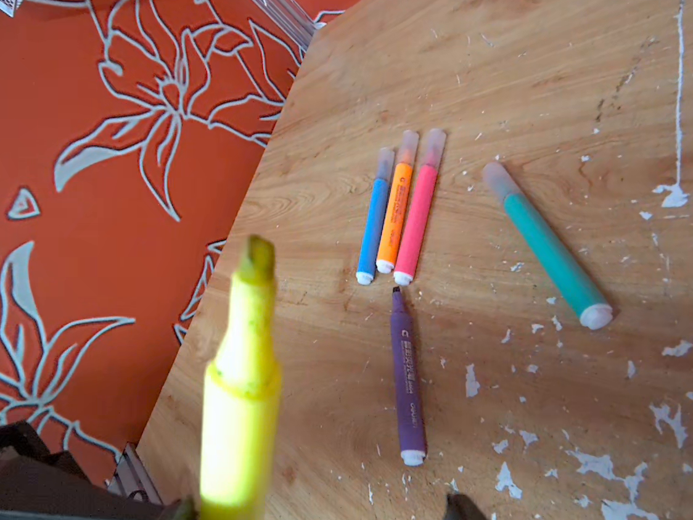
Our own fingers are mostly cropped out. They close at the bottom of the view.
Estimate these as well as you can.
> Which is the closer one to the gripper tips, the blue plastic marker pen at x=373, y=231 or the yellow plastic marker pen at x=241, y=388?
the yellow plastic marker pen
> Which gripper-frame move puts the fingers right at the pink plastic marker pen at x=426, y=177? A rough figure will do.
right by 4 inches / up by 0 inches / forward by 11 inches
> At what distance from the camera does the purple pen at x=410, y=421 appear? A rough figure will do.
10 inches
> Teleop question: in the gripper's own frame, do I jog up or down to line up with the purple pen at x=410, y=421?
down
